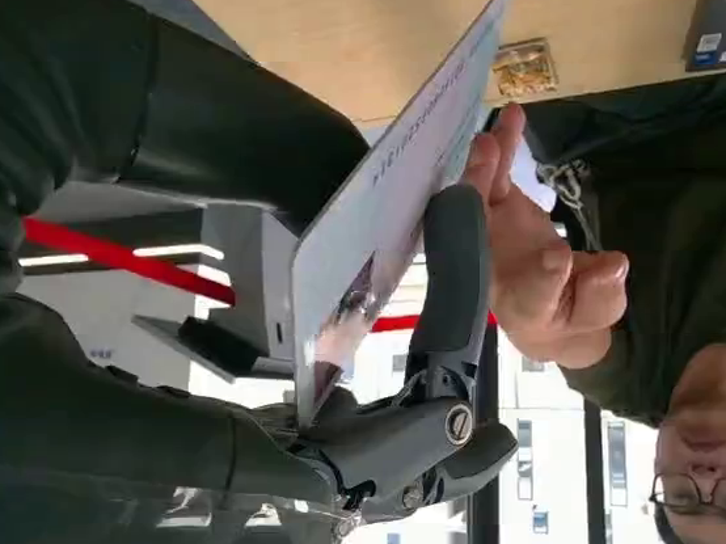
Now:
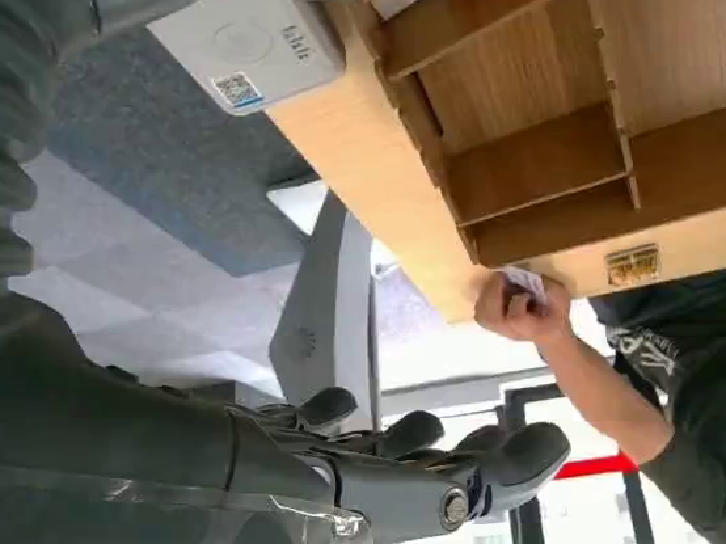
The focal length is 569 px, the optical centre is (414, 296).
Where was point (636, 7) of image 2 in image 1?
out of view
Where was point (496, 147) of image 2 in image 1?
out of view
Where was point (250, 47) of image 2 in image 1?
out of view
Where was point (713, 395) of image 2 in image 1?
[622, 239]
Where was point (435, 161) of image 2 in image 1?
out of view
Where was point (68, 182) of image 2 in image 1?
out of view
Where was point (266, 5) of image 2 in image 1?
out of view
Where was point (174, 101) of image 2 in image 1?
out of view
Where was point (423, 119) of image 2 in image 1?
out of view
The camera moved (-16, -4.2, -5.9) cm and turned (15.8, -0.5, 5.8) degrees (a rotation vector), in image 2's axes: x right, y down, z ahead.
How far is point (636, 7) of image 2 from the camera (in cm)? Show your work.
Match in image 1: out of view, so can't triangulate
Depth: about 28.5 cm
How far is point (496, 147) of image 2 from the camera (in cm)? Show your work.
Match in image 1: out of view, so can't triangulate
Depth: about 34.1 cm
